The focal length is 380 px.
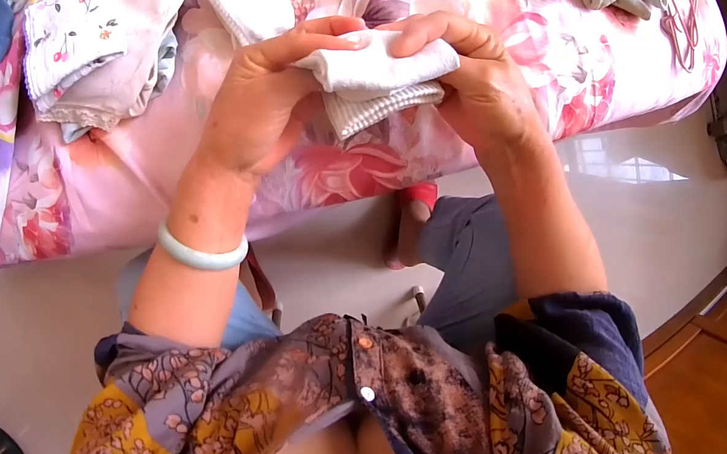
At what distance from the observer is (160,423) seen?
0.210m

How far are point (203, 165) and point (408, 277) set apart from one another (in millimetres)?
678

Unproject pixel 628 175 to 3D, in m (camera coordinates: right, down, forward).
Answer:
(1.918, -0.253, 2.169)

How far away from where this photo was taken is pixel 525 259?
0.327 m

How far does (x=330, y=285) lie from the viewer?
2.856ft

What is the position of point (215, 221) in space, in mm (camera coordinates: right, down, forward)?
(-111, -2, 268)

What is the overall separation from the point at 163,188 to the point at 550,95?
38.0cm

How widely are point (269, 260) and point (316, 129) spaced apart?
595 mm

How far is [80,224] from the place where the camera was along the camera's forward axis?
0.989 feet

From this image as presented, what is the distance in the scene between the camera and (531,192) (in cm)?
28.3

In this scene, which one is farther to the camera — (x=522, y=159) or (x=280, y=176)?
(x=280, y=176)

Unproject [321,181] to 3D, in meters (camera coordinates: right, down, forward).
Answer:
(-0.037, -0.040, 0.328)

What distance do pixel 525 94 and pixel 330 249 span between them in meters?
0.668

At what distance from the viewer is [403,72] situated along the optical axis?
216mm

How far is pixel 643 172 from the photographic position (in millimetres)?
2152

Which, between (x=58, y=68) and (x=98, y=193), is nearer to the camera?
(x=58, y=68)

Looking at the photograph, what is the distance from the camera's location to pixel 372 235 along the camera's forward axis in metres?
0.851

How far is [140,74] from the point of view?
0.258m

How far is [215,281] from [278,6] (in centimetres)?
24.2

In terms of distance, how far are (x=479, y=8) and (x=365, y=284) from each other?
0.672m
